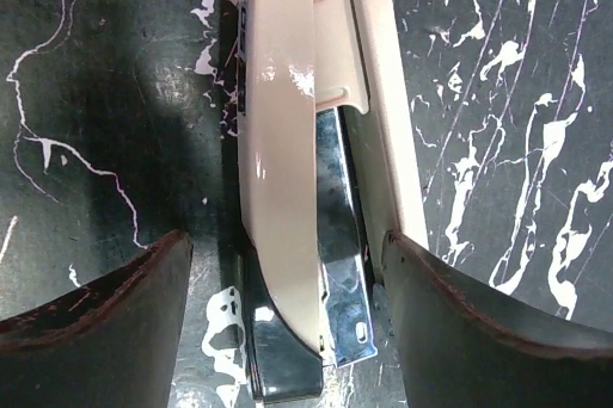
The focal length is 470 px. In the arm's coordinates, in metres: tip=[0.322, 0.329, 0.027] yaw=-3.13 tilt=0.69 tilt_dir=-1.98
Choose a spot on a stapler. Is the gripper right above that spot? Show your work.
Stapler: at (283, 134)
Spot straight below the gripper: (288, 247)
Gap right in the image ≈ -0.007 m
Gap up in the image ≈ 0.038 m
Image right, in the arm's axes = (cos(yaw), sin(yaw)) = (cos(-3.13), sin(-3.13)) = (-1.000, -0.012)
Image up, in the arm's axes = (-sin(yaw), cos(yaw)) = (0.012, -1.000)
Move = gap right × image right + gap up × image up = -0.007 × (-1.000, -0.012) + 0.038 × (0.012, -1.000) = (0.007, -0.038) m
Goal = tip + move = (0.322, 0.329) + (0.007, -0.038) = (0.329, 0.291) m
Length of the move = √(0.007² + (-0.038)²) = 0.039 m
Lined up (within 0.02 m)? 0.039 ≥ 0.02, so no
